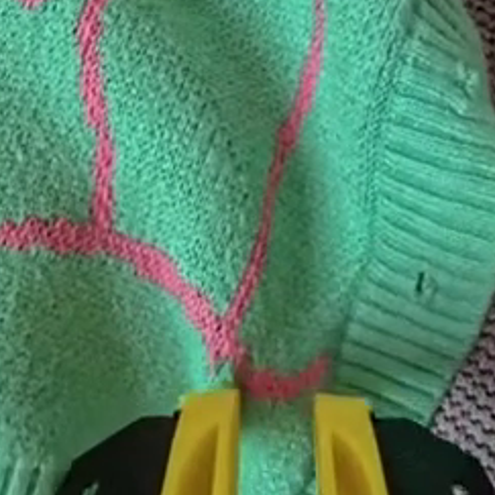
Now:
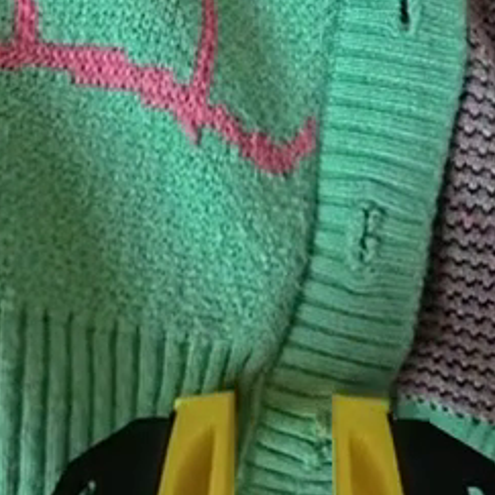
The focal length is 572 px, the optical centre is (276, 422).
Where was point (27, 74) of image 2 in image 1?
[97, 260]
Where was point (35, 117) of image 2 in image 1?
[100, 299]
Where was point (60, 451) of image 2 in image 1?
out of view
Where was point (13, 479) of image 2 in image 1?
out of view
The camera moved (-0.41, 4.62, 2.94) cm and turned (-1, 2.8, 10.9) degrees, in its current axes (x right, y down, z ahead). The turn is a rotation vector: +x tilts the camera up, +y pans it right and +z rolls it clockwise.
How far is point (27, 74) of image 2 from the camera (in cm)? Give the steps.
In image 1: (97, 260)
Lens distortion: too large to triangulate
Depth ≈ 11.3 cm
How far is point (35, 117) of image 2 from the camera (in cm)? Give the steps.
In image 1: (100, 299)
Lens distortion: too large to triangulate
Depth ≈ 11.6 cm
